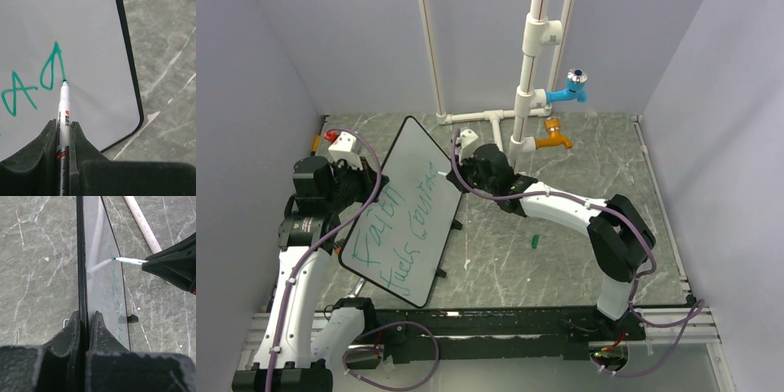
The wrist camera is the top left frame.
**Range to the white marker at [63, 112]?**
The white marker at [63, 112] sits about 5.9 inches away.

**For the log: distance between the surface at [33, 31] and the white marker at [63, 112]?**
roughly 2.5 inches

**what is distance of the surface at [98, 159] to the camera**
I'd say 3.2 inches.

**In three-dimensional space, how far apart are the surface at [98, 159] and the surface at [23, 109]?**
It's about 4.7 inches.

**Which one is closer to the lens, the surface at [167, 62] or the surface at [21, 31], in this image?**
The nearer one is the surface at [21, 31].

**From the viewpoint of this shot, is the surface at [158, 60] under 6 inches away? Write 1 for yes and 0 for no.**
0

